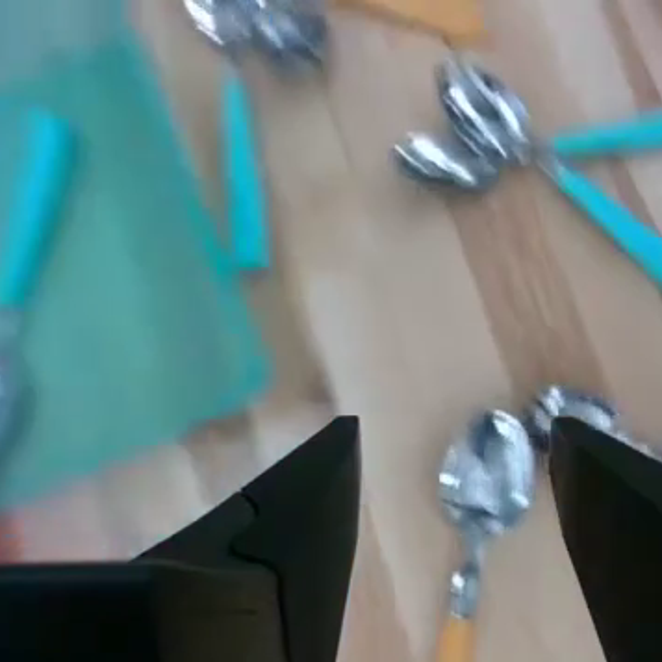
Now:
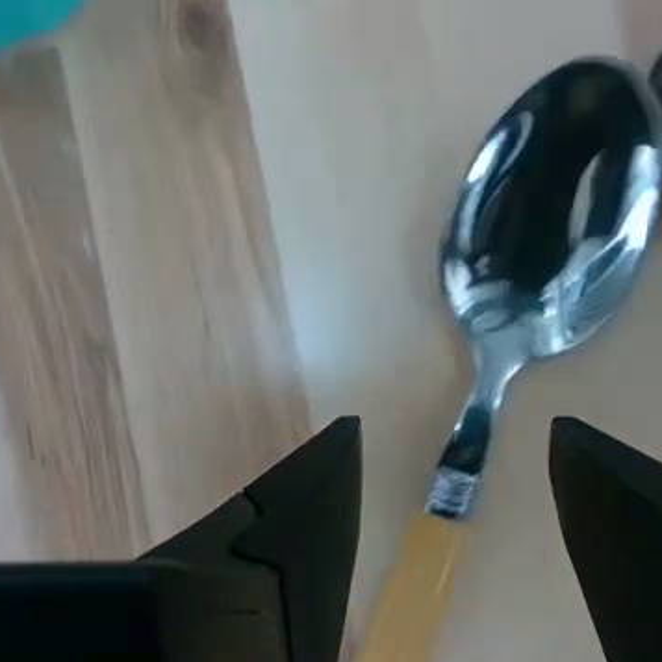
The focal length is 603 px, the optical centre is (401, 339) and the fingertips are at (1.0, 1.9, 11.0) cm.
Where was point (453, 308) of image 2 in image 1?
[451, 516]
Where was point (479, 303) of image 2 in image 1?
[462, 512]
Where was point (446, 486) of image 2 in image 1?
[459, 601]
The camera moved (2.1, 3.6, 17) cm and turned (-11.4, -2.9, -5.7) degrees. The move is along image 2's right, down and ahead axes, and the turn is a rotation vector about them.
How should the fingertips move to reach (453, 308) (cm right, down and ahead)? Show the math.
Same point in image 1: (451, 516)
Lens distortion: small
Corrected for the turn = (451, 516) rotated by (11.4, 2.9, 5.7) degrees = (468, 397)
Parallax in y = 397 - 308 = 89 px
Pixels from centre = 397 - 339 = 58 px
Depth = (focal length * move down - pixels from centre * move ahead) / parallax = (603 * 3.6 - 58 * 17) / 89 = (2170.8 - 986) / 89 = 1184.8 / 89 = 13.3 cm
Right of the camera = (x - centre x) * depth / focal length = (453 - 401) * 13.3 / 603 = 1.1 cm
Down from the camera = (y - centre y) * depth / focal length = (308 - 339) * 13.3 / 603 = -0.7 cm
Offset = (right, down, depth) - fingertips = (1.1, -0.7, 13.3) - (1.0, 1.9, 11.0) = (0.1, -2.6, 2.3) cm
Would closing now pinch that exact spot? no
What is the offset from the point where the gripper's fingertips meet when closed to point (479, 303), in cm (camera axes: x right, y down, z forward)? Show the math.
Same point in image 1: (462, 512)
Lens distortion: small
Corrected for the turn = (462, 512) rotated by (11.4, 2.9, 5.7) degrees = (479, 395)
Parallax in y = 395 - 303 = 92 px
Pixels from centre = 395 - 339 = 56 px
Depth = (focal length * move down - pixels from centre * move ahead) / parallax = (603 * 3.6 - 56 * 17) / 92 = (2170.8 - 952) / 92 = 1218.8 / 92 = 13.2 cm
Right of the camera = (x - centre x) * depth / focal length = (479 - 401) * 13.2 / 603 = 1.7 cm
Down from the camera = (y - centre y) * depth / focal length = (303 - 339) * 13.2 / 603 = -0.8 cm
Offset = (right, down, depth) - fingertips = (1.7, -0.8, 13.2) - (1.0, 1.9, 11.0) = (0.7, -2.7, 2.2) cm
Would closing now pinch that exact spot? no
